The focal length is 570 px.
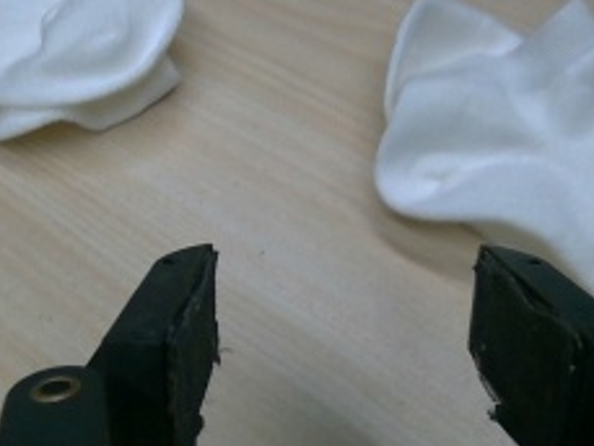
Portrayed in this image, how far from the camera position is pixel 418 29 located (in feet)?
0.60

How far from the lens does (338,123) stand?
0.618 feet

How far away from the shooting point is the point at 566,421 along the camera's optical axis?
70 mm

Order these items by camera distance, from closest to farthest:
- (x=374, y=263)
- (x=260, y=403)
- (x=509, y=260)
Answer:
(x=509, y=260), (x=260, y=403), (x=374, y=263)

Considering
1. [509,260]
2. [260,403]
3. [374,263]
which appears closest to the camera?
[509,260]

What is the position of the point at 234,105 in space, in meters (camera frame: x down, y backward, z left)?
(-0.039, -0.191, 0.021)

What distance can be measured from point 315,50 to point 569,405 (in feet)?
0.54

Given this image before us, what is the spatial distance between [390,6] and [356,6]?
13 mm

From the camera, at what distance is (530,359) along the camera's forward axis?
79mm

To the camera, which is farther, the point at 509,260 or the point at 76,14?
the point at 76,14

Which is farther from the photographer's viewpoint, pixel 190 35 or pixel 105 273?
pixel 190 35

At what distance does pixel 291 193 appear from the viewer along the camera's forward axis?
6.76 inches

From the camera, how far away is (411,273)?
0.16 metres

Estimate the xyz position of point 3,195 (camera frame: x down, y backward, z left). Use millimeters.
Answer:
(-8, -166, 86)

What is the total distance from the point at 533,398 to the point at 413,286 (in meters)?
0.08

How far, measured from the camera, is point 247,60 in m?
0.20

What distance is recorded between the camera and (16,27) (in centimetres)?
18.9

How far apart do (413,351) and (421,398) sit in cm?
1.2

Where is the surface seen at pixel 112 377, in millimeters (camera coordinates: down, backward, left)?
(19, -68, 22)

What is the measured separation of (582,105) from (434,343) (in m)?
0.09

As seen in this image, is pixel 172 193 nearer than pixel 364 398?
No

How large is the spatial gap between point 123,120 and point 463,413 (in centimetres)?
13.3

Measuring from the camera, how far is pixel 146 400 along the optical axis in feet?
0.22
